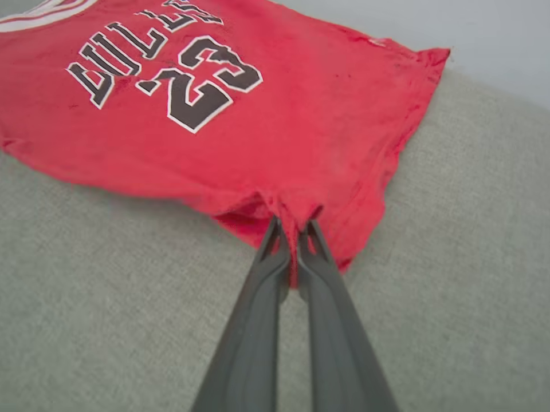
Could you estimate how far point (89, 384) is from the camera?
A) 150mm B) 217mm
A)
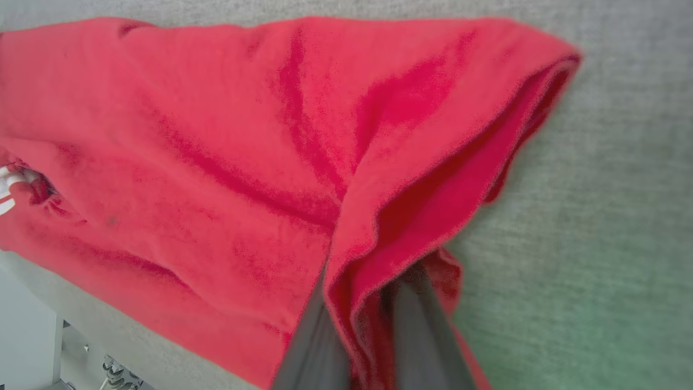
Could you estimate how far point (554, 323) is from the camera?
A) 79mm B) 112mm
A)
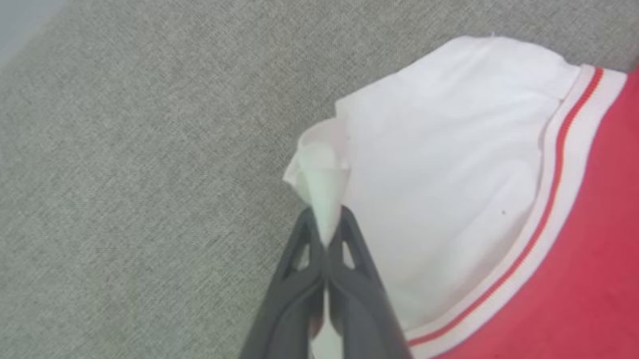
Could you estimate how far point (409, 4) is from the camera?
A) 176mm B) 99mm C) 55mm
A)
